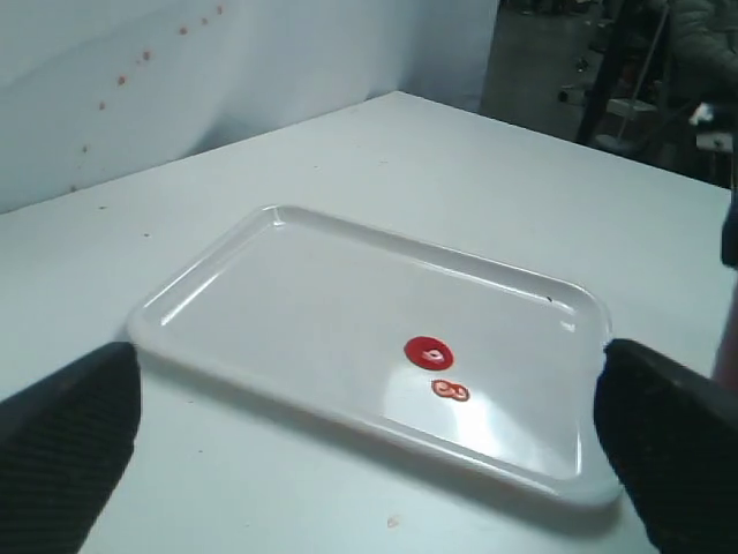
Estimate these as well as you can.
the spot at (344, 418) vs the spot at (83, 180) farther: the spot at (83, 180)
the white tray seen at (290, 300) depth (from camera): 379 millimetres
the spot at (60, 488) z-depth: 79 millimetres
